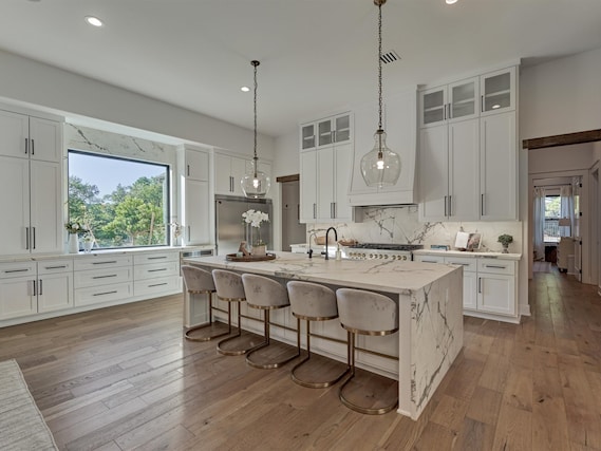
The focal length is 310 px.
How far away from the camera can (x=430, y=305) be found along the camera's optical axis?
2211 mm

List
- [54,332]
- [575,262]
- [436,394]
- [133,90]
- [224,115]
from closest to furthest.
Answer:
[436,394], [54,332], [133,90], [224,115], [575,262]

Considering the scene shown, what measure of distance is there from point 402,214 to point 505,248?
1.58 metres

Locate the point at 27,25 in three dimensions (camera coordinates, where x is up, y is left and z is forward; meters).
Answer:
(2.00, 2.72, 3.18)

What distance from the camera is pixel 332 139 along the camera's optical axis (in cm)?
548

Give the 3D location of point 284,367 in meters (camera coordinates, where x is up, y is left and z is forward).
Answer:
(-1.25, 0.14, 2.71)

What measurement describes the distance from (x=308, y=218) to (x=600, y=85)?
4.41m

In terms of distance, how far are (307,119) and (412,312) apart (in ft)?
15.3

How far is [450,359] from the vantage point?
2.63 m

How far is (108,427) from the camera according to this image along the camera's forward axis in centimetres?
198

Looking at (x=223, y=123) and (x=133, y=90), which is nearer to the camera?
(x=133, y=90)

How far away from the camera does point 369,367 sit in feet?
8.37

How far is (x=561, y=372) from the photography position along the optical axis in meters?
2.46

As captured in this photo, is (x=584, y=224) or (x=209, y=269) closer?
(x=209, y=269)

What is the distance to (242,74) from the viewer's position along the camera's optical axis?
4085 mm

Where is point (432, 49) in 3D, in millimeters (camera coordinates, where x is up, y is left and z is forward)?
(1997, -1497, 3402)

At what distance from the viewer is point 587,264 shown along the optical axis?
18.8 feet

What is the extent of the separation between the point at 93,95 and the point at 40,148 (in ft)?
3.20

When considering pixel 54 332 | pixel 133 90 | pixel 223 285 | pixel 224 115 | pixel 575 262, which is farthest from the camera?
pixel 575 262

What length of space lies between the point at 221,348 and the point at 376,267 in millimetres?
1743

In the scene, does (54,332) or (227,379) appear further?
(54,332)

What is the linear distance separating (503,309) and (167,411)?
3751 millimetres

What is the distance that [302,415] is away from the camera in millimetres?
2039
